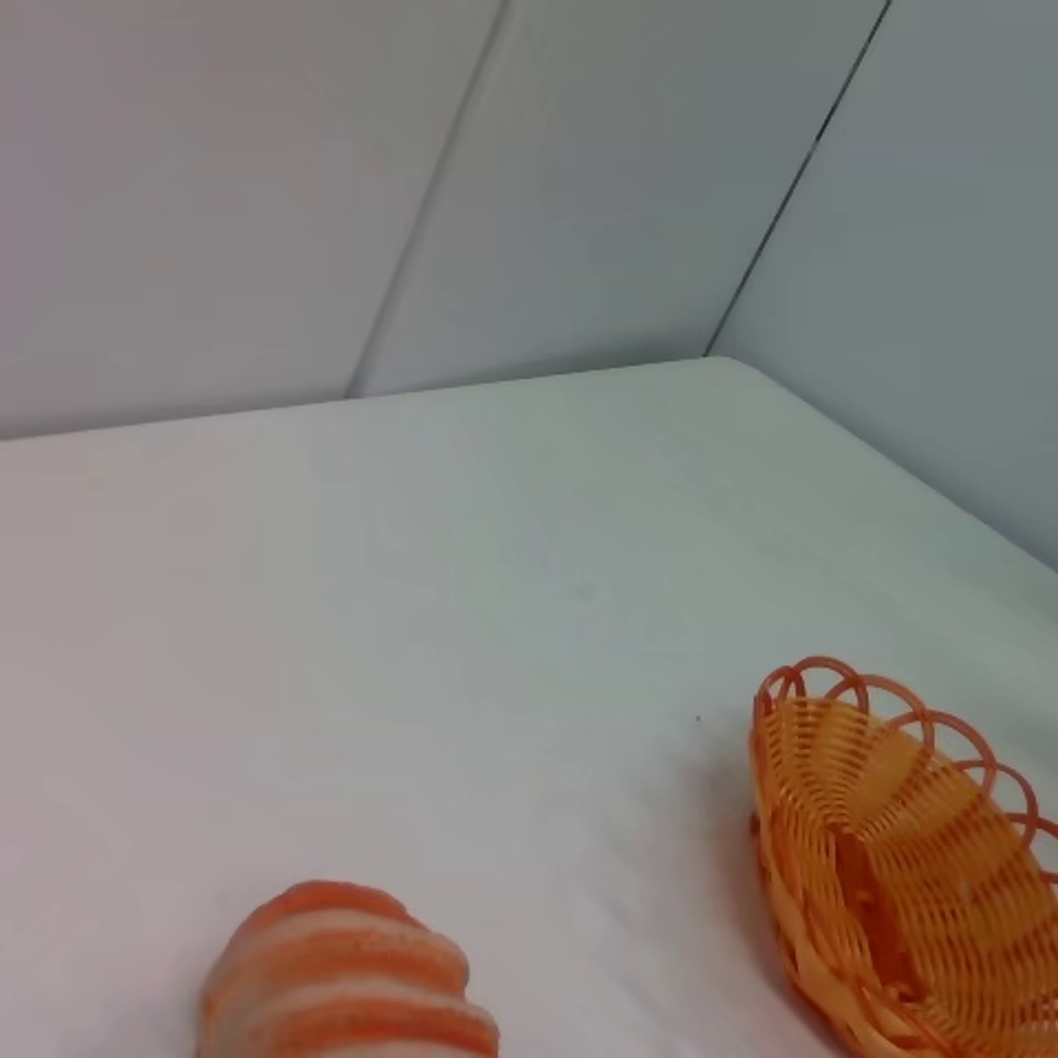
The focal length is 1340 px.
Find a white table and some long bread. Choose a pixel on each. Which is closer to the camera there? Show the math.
White table: at (444, 598), depth ≈ 50.6 cm
Long bread: at (342, 979), depth ≈ 27.9 cm
Comparison: 27.9 < 50.6
Closer: long bread
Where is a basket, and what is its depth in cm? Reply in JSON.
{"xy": [926, 884], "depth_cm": 46.1}
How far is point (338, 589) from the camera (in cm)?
48.0
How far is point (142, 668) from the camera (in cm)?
40.0
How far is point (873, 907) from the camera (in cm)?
45.4
